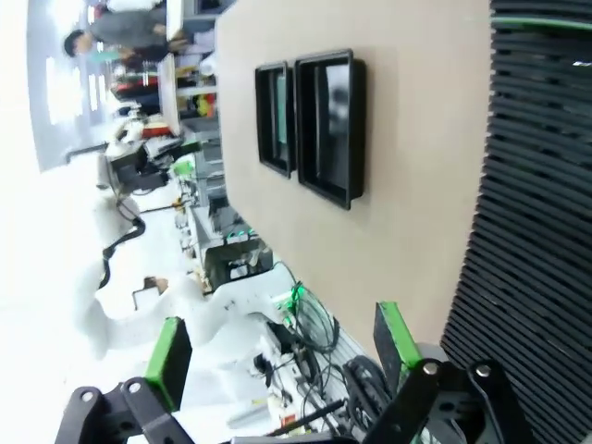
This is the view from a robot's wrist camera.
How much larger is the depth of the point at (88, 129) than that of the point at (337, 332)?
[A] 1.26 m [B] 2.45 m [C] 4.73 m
C
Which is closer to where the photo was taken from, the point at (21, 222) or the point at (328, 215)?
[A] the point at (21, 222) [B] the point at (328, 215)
B
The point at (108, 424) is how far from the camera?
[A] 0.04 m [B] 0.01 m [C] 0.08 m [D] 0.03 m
C
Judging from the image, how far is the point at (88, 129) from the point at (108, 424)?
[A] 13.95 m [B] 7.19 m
B
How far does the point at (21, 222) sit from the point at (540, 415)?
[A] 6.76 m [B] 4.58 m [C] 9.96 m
B
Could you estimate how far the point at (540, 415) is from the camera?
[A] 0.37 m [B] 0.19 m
B
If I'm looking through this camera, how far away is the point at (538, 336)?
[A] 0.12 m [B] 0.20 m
B
